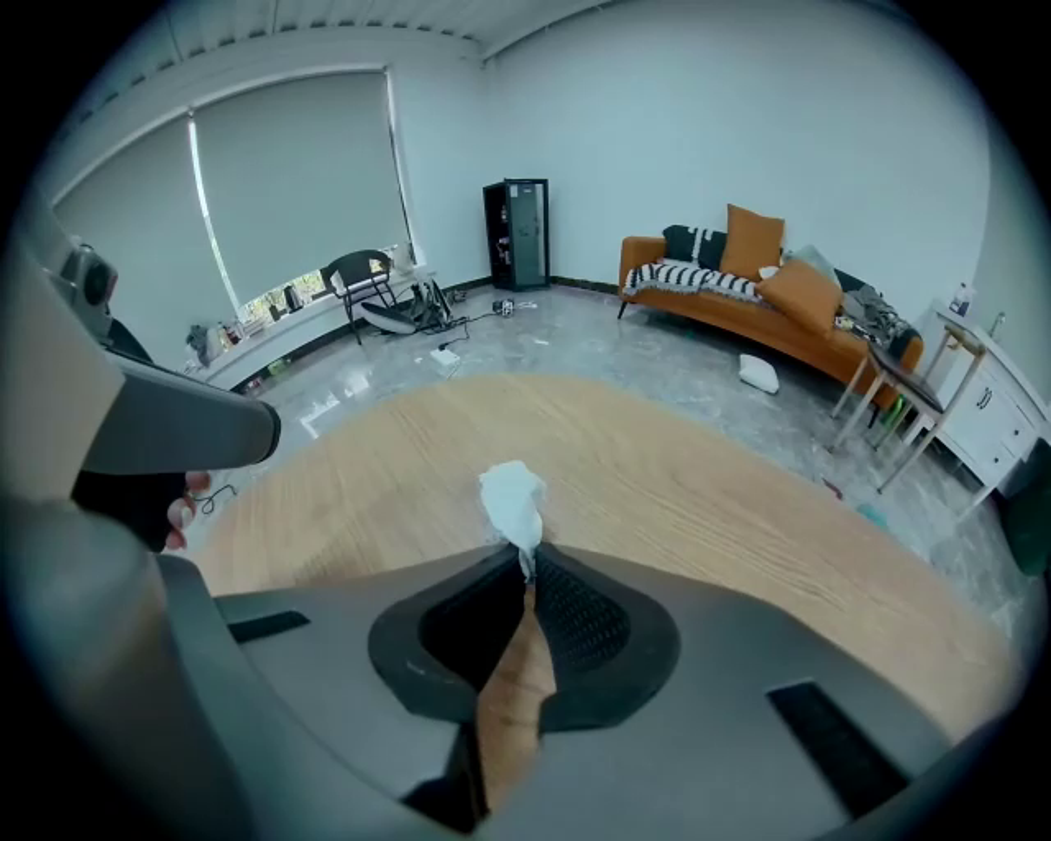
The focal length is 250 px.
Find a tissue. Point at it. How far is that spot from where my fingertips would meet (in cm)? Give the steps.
Where the fingertips would meet: at (515, 540), depth ≈ 10.7 cm
Tissue: at (513, 500), depth ≈ 11.0 cm
Ahead = object depth - fingertip depth = 11.0 - 10.7 = 0.3 cm
Right of the fingertips ≈ -0.1 cm
Down from the fingertips ≈ -1.8 cm
Distance = √(ahead² + right² + down²) = √(0.3² + (-0.1)² + (-1.8)²) = 1.8 cm
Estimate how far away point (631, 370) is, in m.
1.062
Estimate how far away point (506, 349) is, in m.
1.290
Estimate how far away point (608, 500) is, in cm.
13.0
